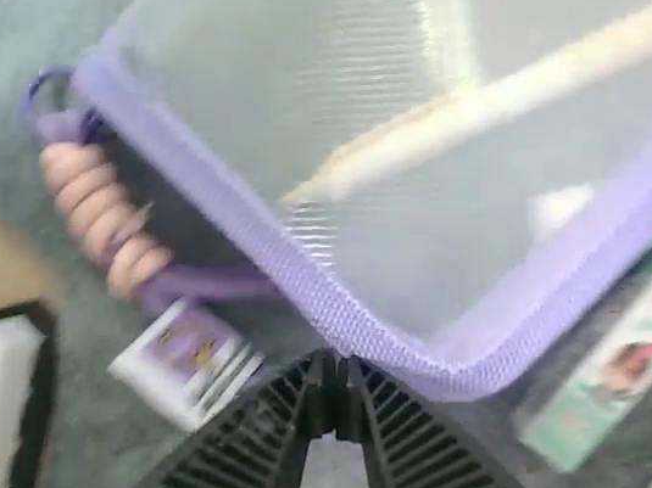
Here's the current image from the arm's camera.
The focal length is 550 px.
**How big is the pink zip charm at x=96, y=219 along its longest side?
Options: 4 inches | 5 inches | 3 inches | 2 inches**
2 inches

